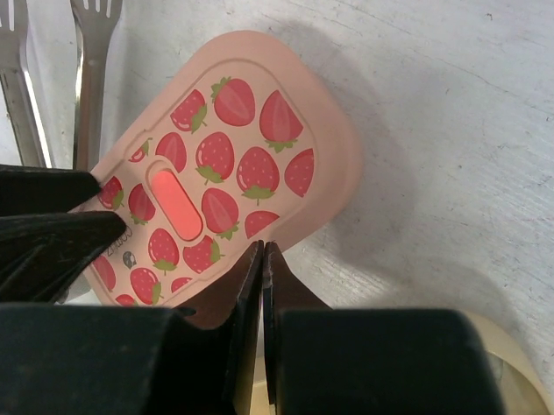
- the spot at pixel [12, 166] range from camera: 0.173 meters
- the spot at pixel [102, 284] range from camera: 0.213 meters
- the spot at pixel [198, 106] range from camera: 0.165 meters
- the spot at pixel [364, 51] range from camera: 0.181 meters
